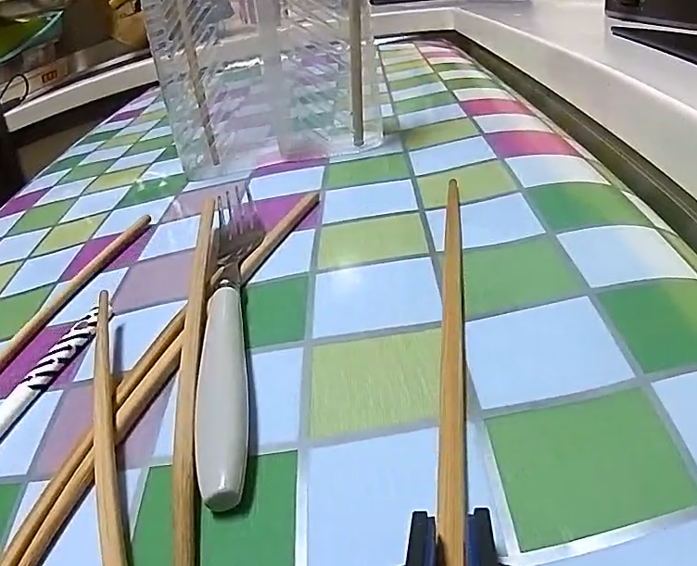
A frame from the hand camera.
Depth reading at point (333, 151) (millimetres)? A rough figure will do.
Roughly 380 mm.
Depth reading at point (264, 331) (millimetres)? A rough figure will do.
Roughly 209 mm.
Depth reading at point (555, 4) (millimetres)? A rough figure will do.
Roughly 870 mm.
